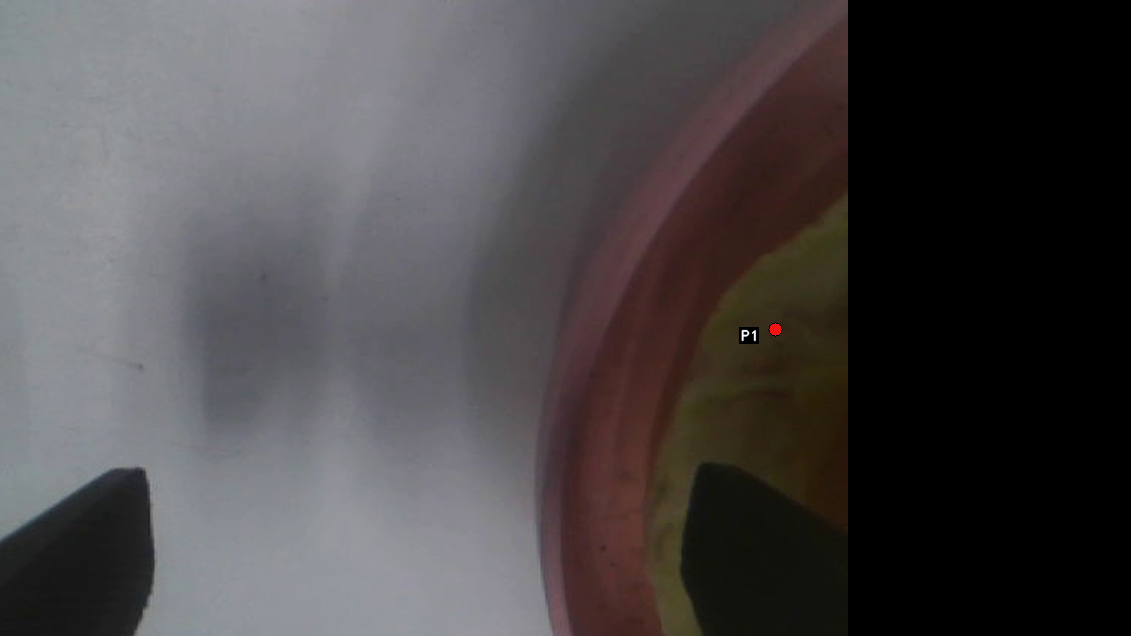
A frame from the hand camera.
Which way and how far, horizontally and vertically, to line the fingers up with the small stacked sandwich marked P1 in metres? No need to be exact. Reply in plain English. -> Lining the jaws up with the small stacked sandwich marked P1 requires a translation of 0.07 m right and 0.02 m up.
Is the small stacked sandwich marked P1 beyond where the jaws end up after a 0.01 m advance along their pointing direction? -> Yes
